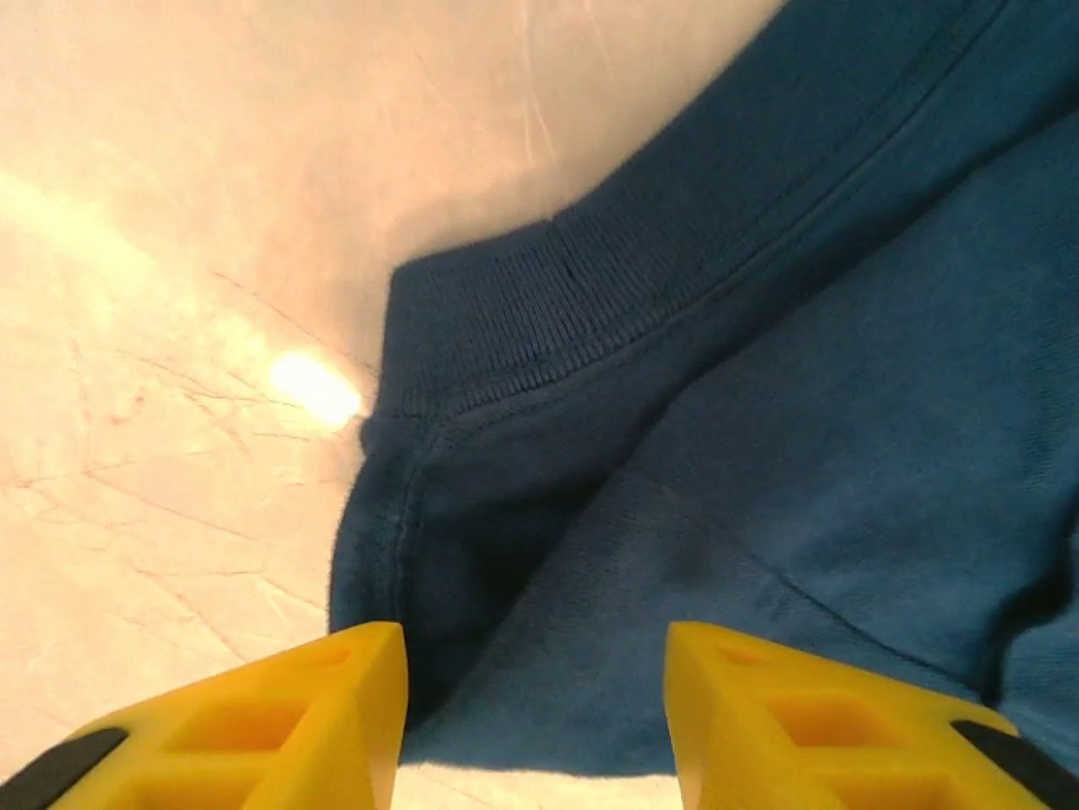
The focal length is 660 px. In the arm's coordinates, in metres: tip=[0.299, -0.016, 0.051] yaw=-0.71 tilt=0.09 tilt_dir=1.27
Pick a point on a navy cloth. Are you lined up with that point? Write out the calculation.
Navy cloth: at (759, 395)
Where the gripper would land: (538, 572)
Gap right in the picture ≈ 0.036 m
Gap up in the picture ≈ 0.029 m
Picture right, in the arm's axes = (cos(yaw), sin(yaw)) = (cos(-0.71), sin(-0.71)) = (0.758, -0.652)
Picture up, in the arm's axes = (-sin(yaw), cos(yaw)) = (0.652, 0.758)
Move = gap right × picture right + gap up × picture up = 0.036 × (0.758, -0.652) + 0.029 × (0.652, 0.758) = (0.046, -0.001) m
New position = tip + move = (0.299, -0.016) + (0.046, -0.001) = (0.345, -0.017) m
Length of the move = √(0.046² + (-0.001)²) = 0.046 m
Lined up (within 0.02 m)? 0.046 ≥ 0.02, so no
